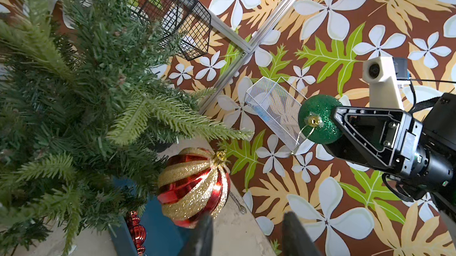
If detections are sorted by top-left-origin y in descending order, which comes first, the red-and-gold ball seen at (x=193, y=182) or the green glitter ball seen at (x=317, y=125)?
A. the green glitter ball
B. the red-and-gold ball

B

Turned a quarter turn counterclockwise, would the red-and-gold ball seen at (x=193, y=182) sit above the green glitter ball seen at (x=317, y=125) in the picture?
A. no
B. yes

A

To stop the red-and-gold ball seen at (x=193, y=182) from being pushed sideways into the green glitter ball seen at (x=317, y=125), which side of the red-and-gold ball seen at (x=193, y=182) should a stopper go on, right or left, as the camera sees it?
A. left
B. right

B

